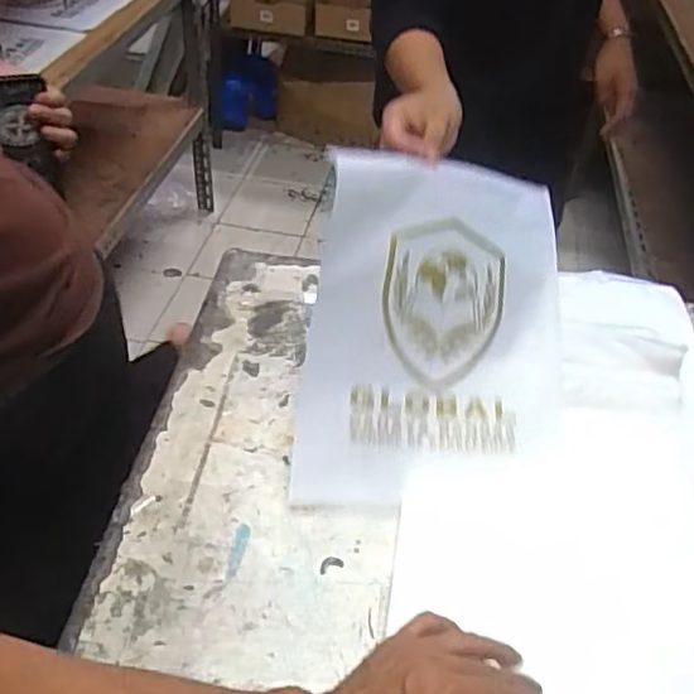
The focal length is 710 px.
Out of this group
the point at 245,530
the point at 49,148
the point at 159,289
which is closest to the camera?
the point at 245,530

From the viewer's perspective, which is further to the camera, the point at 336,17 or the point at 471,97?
the point at 336,17

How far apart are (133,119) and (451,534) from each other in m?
1.669

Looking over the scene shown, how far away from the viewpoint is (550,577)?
0.616 metres

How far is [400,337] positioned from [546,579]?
25.7cm

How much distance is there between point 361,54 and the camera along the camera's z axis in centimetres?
243.4

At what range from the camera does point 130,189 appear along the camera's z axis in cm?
172.4

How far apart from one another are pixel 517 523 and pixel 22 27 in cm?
141.6

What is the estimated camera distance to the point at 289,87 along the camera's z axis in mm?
2643

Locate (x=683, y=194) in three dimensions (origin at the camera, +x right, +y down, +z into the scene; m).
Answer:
(0.840, -0.380, 1.780)

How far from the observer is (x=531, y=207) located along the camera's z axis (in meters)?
0.756

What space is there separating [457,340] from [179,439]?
293 millimetres

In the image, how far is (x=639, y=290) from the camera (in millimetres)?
840

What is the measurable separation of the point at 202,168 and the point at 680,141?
141.9 cm

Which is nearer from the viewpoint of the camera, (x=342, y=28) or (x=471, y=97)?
(x=471, y=97)

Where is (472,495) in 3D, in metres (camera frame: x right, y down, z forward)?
(0.117, 0.138, 0.662)

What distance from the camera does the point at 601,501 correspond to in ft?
2.177

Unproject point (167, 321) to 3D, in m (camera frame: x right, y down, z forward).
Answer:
(-0.517, -0.074, 2.050)

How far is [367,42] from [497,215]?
1.817m

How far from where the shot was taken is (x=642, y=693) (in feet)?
1.809

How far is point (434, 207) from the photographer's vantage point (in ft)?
2.295

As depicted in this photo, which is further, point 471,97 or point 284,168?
point 284,168

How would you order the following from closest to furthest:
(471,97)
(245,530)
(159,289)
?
(245,530)
(471,97)
(159,289)
